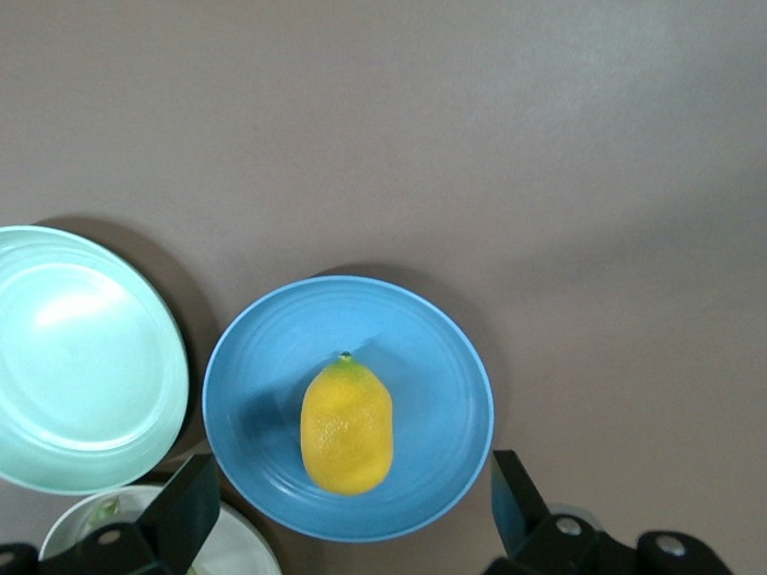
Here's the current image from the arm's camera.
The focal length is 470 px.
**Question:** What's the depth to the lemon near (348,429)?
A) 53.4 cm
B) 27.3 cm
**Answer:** B

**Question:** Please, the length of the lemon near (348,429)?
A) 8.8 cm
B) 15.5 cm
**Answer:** A

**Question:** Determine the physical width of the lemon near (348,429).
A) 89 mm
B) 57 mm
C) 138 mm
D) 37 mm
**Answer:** B

